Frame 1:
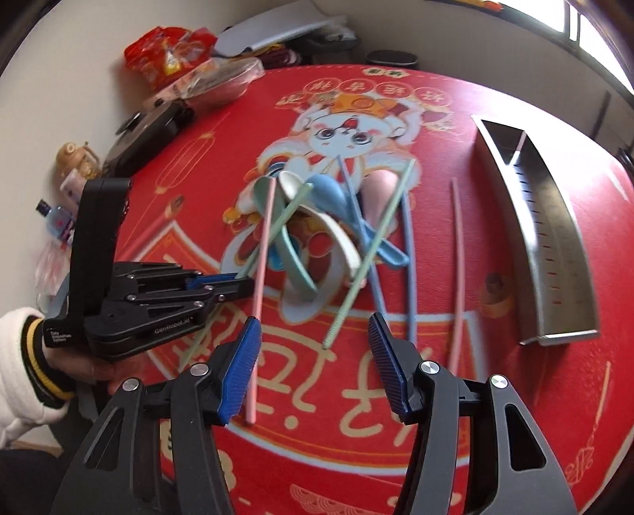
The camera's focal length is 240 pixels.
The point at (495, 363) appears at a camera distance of 6 inches.
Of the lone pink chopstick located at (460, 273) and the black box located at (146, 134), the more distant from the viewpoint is the black box.
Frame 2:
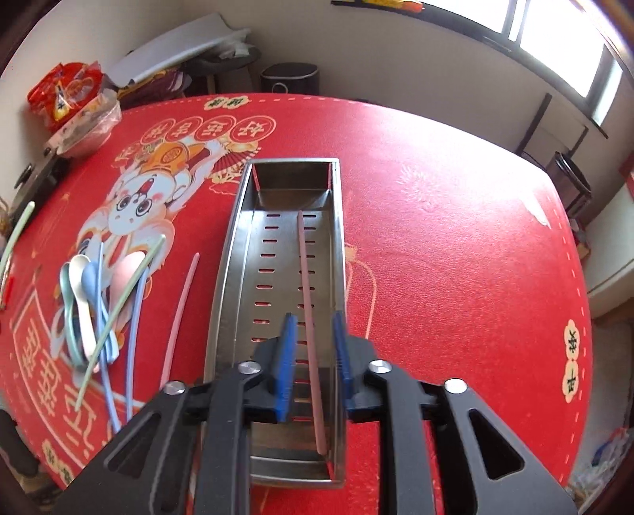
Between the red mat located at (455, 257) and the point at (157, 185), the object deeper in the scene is the point at (157, 185).
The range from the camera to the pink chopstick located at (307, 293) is 8 inches.
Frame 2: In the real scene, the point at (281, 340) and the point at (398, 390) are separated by 2 inches, point to point.
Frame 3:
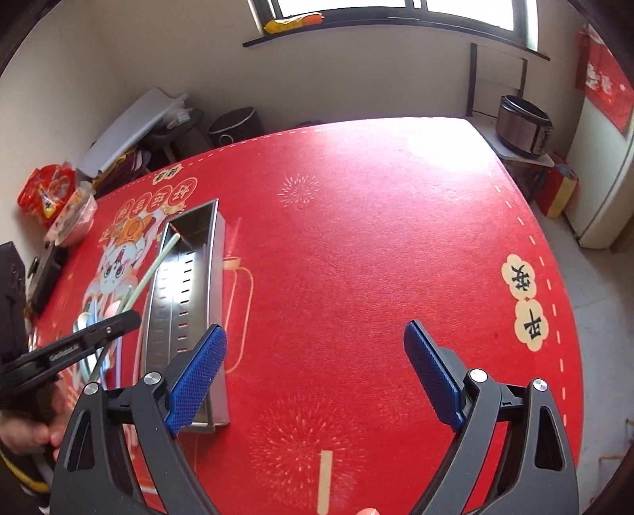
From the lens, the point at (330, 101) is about 38 inches away.
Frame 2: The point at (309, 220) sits 10 inches from the camera.
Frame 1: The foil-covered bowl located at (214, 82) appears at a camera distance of 15 inches.
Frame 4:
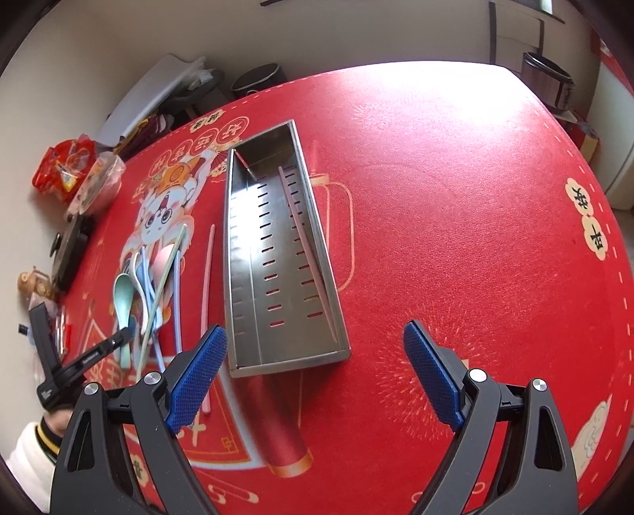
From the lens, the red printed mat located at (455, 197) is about 8 inches away.
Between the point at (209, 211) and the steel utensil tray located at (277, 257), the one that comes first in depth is the steel utensil tray located at (277, 257).
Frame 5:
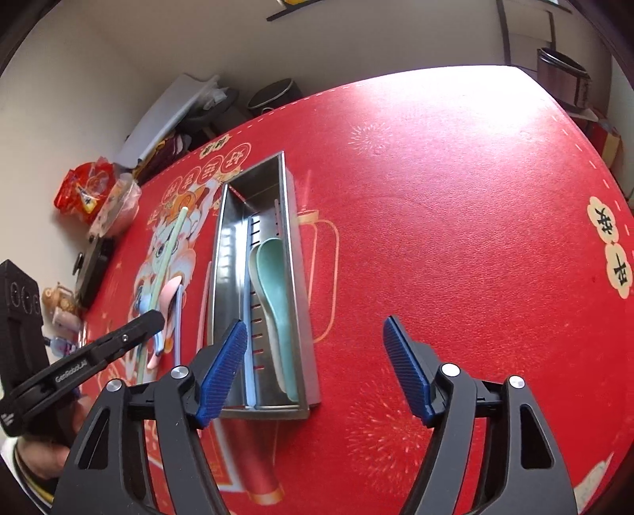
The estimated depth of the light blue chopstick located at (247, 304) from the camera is 10 inches.
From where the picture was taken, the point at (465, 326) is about 6 inches away.
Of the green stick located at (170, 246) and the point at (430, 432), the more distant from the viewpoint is the green stick located at (170, 246).
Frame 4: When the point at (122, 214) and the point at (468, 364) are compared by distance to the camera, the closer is the point at (468, 364).
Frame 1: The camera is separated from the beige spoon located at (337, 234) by 8 inches.
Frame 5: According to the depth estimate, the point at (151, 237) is 18 inches from the camera.
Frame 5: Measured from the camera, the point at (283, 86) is 34 inches away.
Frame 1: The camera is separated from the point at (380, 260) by 8 inches.
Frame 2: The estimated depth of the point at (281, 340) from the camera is 4 inches.
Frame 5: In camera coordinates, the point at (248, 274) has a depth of 10 inches.
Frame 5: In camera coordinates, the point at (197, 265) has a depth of 13 inches.
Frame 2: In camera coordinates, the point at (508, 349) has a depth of 7 inches.
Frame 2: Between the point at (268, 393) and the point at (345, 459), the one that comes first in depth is the point at (268, 393).
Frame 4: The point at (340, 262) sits 9 inches from the camera.
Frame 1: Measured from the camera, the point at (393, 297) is 8 inches away.
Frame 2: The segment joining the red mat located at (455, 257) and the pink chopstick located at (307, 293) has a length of 6 inches.
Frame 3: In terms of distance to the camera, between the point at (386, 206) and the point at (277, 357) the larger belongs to the point at (386, 206).
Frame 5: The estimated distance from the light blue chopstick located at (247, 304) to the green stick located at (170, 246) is 9 inches.
